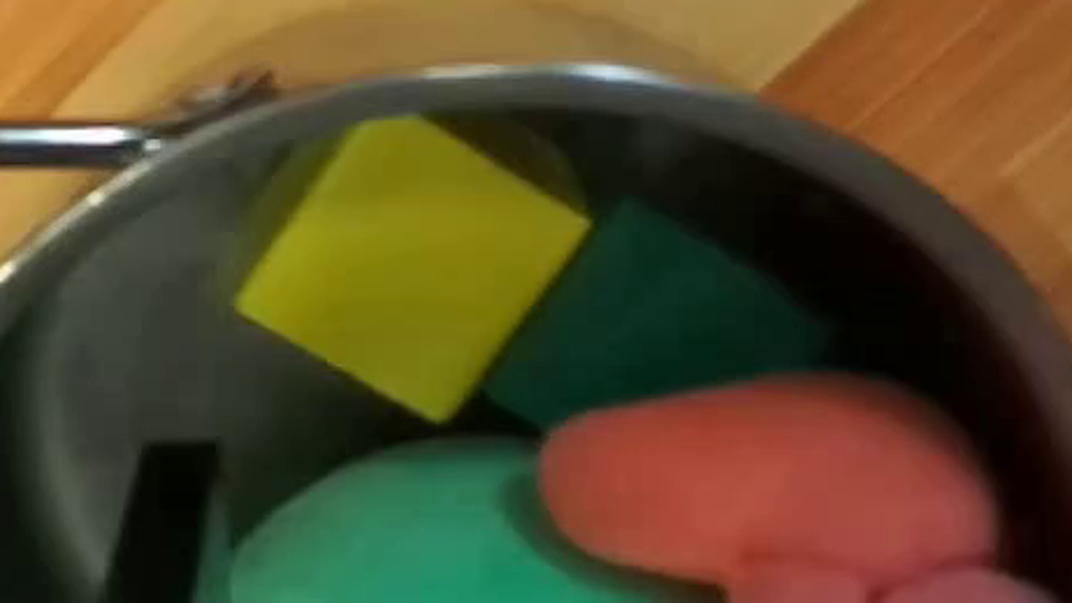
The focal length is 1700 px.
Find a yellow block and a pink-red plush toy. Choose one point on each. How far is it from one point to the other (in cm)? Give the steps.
Yellow block: pixel (425, 240), depth ≈ 19.5 cm
Pink-red plush toy: pixel (785, 490), depth ≈ 17.7 cm
Difference across the image ≈ 4.6 cm
Depth difference = 19.5 - 17.7 = 1.8 cm
Distance = √(difference across the image² + depth difference²) = √(4.6² + 1.8²) = 4.9 cm
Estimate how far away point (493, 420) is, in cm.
21.2
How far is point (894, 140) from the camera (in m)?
0.223
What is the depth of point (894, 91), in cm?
22.1
